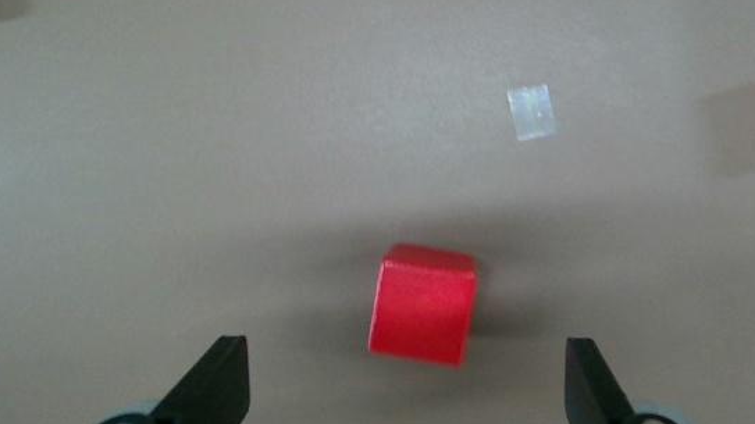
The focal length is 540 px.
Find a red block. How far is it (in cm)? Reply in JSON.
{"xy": [424, 300], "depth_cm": 27.3}
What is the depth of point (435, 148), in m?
0.322
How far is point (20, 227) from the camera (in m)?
0.328
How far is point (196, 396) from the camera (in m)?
0.118
